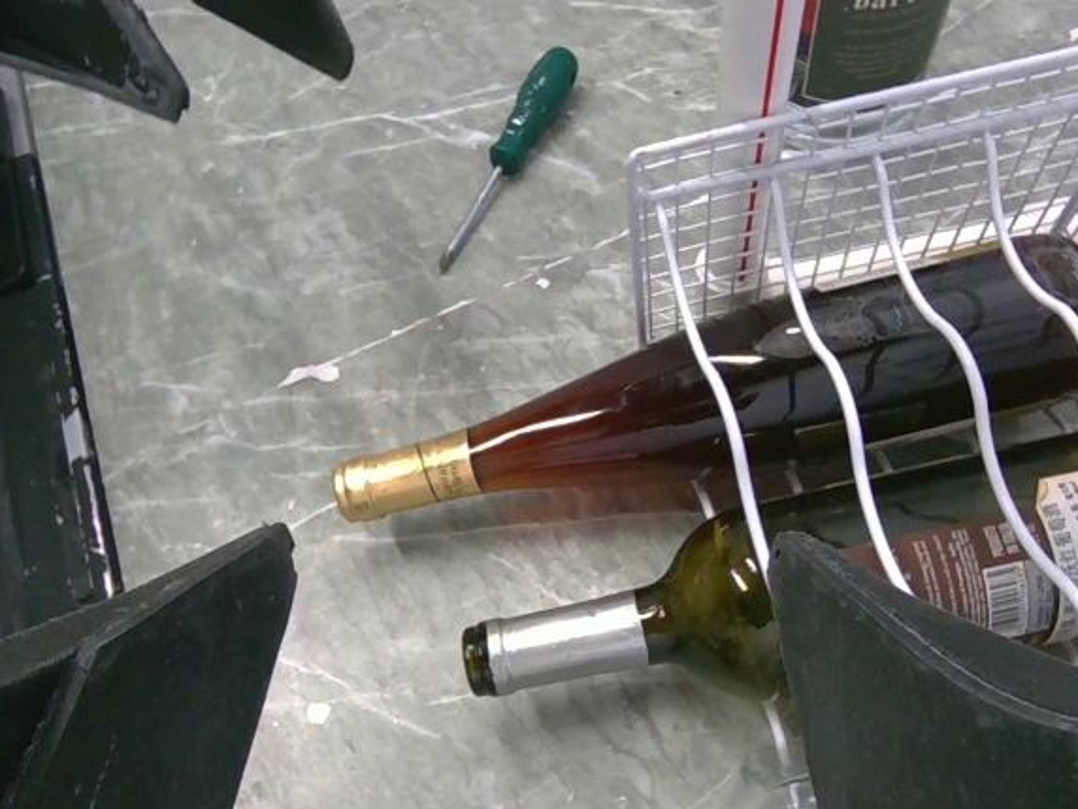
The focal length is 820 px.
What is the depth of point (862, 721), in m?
0.10
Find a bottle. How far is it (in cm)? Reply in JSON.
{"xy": [622, 429], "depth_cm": 34.0}
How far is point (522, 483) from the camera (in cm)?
35.1
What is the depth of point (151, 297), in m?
0.47
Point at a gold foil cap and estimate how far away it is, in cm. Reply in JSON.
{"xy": [391, 481], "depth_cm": 35.2}
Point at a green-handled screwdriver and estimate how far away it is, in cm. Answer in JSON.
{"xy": [545, 89], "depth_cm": 47.8}
